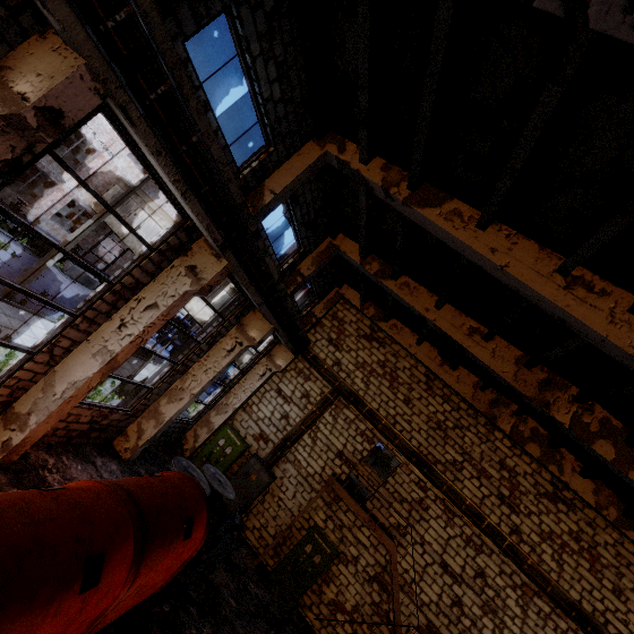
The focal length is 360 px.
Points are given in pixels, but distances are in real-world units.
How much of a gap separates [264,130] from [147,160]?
2732 millimetres

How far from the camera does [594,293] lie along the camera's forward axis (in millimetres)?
6900

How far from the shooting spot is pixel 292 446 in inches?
600

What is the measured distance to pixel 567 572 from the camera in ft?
42.4

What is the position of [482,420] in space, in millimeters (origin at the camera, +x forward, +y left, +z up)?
(14886, -6664, -4178)

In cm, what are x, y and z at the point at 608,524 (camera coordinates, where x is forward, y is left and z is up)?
(1329, -1034, -739)

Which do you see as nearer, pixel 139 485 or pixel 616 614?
pixel 139 485

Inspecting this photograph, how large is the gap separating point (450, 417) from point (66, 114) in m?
15.2

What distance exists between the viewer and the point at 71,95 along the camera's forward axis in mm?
3912

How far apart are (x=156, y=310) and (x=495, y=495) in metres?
13.8

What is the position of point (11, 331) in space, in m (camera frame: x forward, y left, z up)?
(12.97, 11.33, -0.52)

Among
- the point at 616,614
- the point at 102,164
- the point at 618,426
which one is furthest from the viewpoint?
the point at 102,164

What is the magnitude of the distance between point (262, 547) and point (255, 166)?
1385 cm

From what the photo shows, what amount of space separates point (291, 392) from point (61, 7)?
46.7ft

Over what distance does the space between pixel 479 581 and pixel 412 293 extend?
1055 cm

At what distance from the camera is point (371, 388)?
15.8 metres

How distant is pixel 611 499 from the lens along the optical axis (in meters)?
13.2

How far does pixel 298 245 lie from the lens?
12116 millimetres

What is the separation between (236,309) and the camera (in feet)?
38.8

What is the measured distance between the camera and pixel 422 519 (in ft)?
45.7

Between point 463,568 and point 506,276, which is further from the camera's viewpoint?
point 463,568

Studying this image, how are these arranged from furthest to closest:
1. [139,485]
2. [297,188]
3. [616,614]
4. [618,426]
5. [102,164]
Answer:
1. [102,164]
2. [616,614]
3. [618,426]
4. [297,188]
5. [139,485]

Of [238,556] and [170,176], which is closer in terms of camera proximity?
[170,176]
